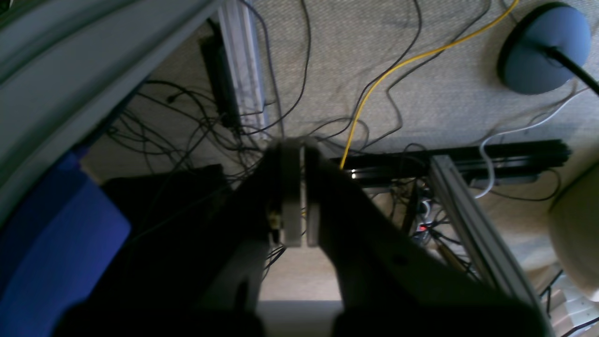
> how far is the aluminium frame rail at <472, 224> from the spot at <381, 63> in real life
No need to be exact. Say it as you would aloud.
Forty-four centimetres.
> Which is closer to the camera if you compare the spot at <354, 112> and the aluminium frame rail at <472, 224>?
The aluminium frame rail at <472, 224>.
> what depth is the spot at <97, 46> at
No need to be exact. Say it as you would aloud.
Fifteen centimetres.
